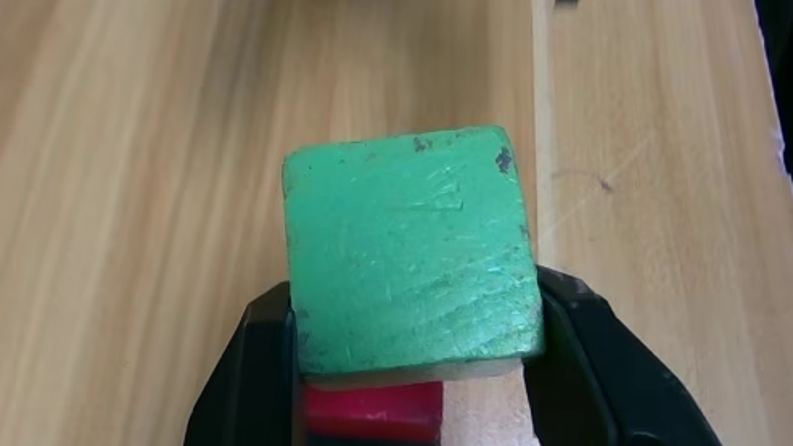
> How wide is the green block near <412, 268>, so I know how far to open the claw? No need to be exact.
40 mm.
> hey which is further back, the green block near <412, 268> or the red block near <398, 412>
The red block.
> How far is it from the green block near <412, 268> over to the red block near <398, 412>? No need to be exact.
72 mm.
